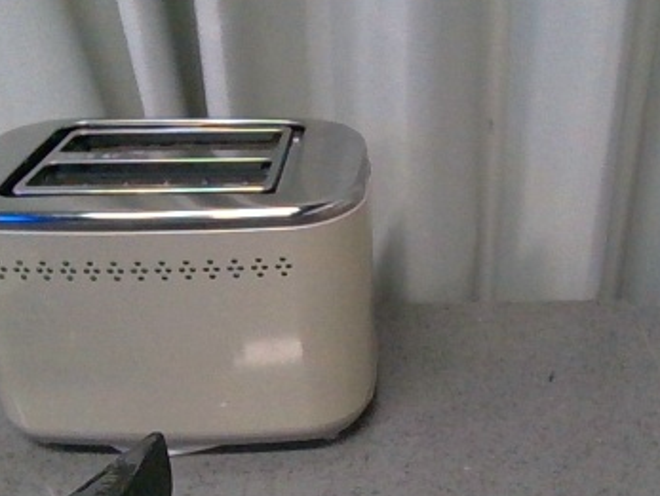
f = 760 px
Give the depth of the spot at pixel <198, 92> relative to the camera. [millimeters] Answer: 637
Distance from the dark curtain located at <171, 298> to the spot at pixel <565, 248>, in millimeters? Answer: Not in view.
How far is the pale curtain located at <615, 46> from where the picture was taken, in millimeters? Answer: 542
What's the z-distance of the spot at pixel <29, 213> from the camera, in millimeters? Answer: 427
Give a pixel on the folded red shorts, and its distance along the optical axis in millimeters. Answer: No folded red shorts visible.
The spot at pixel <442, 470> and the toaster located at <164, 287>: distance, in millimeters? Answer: 210
